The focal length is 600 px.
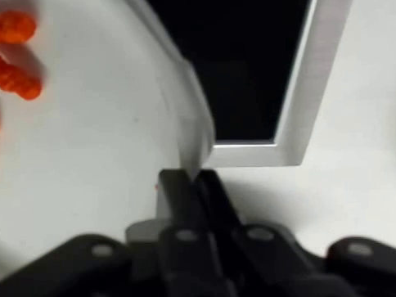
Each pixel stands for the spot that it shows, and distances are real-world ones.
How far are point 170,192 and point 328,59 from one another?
0.165m

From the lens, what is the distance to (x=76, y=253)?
0.381 ft

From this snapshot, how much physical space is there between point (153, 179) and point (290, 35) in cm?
13.7

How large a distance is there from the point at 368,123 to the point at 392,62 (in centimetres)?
3.7

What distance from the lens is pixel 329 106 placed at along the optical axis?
1.046ft

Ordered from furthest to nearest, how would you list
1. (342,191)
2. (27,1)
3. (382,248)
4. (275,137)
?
(342,191) → (275,137) → (27,1) → (382,248)

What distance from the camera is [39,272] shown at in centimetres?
10.9

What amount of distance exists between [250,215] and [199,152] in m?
0.205

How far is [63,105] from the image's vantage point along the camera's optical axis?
17.7 cm

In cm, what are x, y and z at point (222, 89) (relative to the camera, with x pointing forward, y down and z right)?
(30.4, -2.9, 1.1)

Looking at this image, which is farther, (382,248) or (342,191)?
(342,191)

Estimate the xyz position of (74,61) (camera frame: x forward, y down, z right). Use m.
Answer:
(0.171, -0.025, -0.036)

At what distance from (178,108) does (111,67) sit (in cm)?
2.2

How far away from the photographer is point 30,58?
17.7 centimetres

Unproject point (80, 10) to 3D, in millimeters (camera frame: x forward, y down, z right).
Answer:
(164, -39, -33)

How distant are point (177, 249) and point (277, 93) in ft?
0.644

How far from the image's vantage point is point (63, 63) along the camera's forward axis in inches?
6.79

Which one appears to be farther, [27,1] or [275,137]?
[275,137]

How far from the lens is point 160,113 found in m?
0.170

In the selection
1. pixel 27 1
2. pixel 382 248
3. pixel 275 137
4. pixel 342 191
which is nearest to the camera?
pixel 382 248

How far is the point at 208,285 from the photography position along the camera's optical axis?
0.343 feet

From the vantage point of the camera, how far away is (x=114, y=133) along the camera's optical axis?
0.575ft
